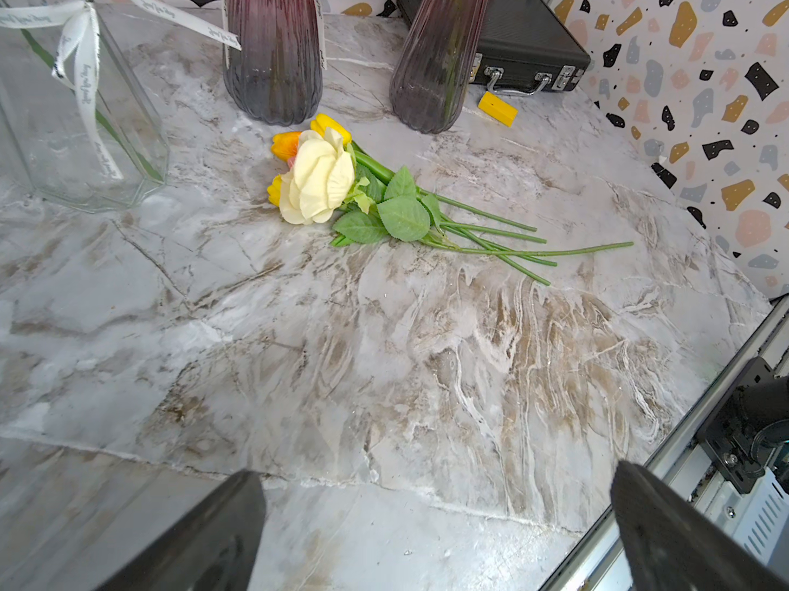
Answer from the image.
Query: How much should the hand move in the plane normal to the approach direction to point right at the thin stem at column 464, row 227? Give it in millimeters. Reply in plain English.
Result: To center the thin stem at column 464, row 227 on the tool axis, the gripper moves 31 millimeters right and 56 millimeters down.
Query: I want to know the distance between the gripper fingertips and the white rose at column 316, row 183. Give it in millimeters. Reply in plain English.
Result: Straight-line range from the fingertips to the white rose at column 316, row 183: 261 millimeters.
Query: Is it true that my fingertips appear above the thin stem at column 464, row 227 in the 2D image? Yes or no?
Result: No.
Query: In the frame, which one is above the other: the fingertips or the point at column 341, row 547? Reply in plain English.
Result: The fingertips appear above the point at column 341, row 547 in the frame.
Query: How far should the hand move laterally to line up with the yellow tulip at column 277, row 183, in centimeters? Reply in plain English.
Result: Lining my fingers up with the yellow tulip at column 277, row 183 takes a sideways move of 14.8 centimeters left.
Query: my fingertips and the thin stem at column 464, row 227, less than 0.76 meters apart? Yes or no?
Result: Yes.
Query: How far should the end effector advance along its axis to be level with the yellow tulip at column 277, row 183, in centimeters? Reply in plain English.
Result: In the gripper's forward direction, the gap from the tips to the yellow tulip at column 277, row 183 measures 27.4 centimeters.
